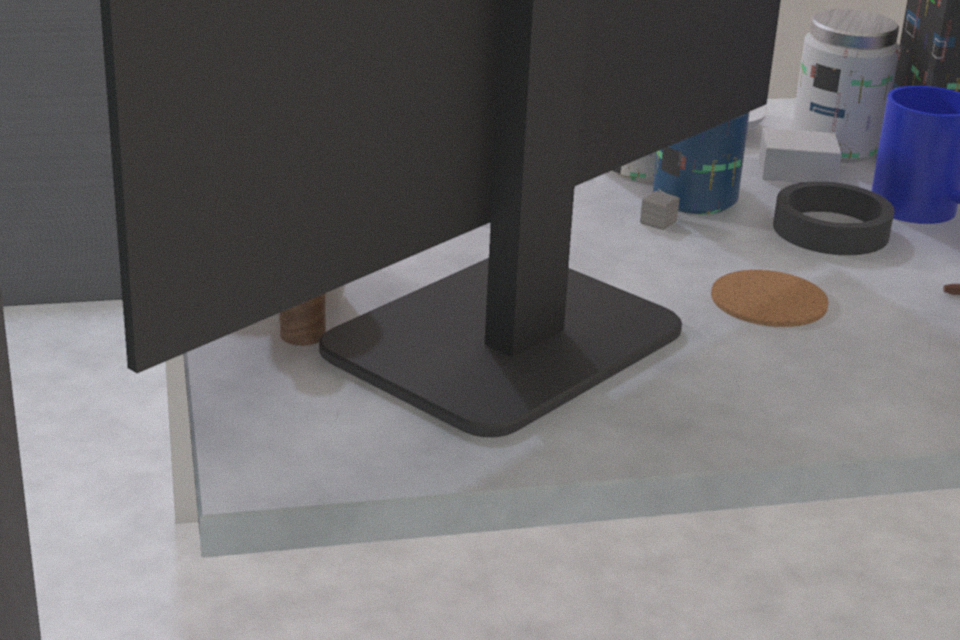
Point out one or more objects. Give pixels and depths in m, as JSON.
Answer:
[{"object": "coaster", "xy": [769, 298], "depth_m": 1.139}]

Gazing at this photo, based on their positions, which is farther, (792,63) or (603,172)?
(792,63)

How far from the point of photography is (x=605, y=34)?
1.03 m

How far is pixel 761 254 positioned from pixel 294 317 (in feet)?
1.28

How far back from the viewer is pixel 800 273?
3.898ft

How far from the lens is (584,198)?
130.0 cm

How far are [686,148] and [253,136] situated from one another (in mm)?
520

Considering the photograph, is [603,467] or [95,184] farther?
[95,184]

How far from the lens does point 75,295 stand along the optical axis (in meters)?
2.58

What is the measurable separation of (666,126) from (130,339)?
477 mm

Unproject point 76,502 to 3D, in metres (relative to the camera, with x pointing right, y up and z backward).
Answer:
(-0.544, -0.246, -2.083)

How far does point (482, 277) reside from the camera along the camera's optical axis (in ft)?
3.73

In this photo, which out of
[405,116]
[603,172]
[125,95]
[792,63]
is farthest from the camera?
[792,63]

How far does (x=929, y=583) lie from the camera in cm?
200.3

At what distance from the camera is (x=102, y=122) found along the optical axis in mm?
2454

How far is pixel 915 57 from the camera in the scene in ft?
4.50

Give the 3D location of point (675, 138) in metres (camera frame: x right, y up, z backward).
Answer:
(0.145, 0.135, -1.144)

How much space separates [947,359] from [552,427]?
300mm
